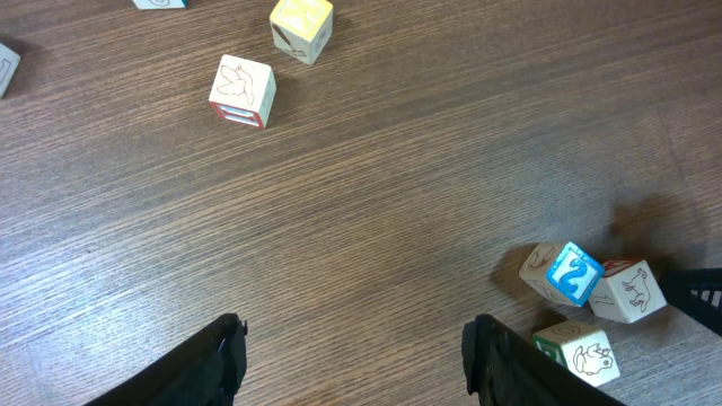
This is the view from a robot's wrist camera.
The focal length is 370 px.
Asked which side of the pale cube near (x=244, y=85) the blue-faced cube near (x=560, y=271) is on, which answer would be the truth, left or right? Right.
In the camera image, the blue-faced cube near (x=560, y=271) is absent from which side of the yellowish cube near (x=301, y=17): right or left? Left.
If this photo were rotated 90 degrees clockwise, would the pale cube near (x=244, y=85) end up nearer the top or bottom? Top.
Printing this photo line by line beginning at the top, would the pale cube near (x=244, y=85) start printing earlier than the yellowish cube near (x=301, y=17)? No.
